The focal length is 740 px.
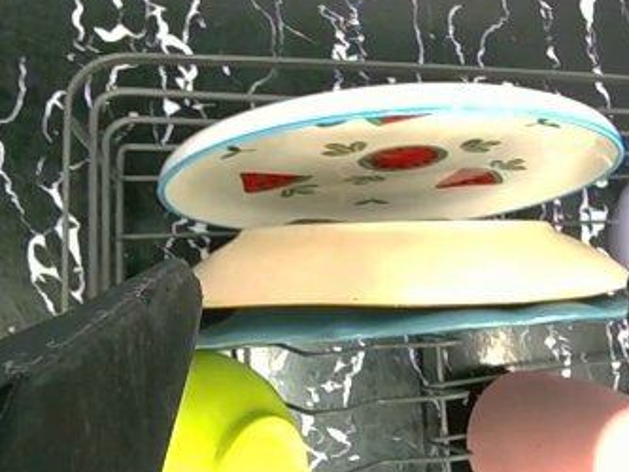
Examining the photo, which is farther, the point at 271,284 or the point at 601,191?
the point at 601,191

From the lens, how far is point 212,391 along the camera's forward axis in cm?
31.5

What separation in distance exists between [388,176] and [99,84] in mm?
167

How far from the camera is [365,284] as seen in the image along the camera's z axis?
0.236 m

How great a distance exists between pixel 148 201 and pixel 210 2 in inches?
4.73

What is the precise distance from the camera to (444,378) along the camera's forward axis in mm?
447

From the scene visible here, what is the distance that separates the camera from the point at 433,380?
1.459ft

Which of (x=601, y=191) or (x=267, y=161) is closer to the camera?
(x=267, y=161)

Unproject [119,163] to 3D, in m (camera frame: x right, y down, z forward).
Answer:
(-0.101, -0.039, 0.408)

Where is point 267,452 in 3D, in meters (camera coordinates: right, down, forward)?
(-0.018, 0.088, 0.313)

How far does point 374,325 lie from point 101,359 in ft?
0.434

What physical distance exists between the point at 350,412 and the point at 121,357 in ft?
1.074

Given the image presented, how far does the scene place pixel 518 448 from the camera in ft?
1.220

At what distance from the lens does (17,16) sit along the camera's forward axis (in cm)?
40.4

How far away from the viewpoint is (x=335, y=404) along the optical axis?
0.428 m

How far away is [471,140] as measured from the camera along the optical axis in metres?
0.316

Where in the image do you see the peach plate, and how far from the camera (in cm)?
(403, 265), 24.1 cm

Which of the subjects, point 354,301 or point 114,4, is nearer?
point 354,301
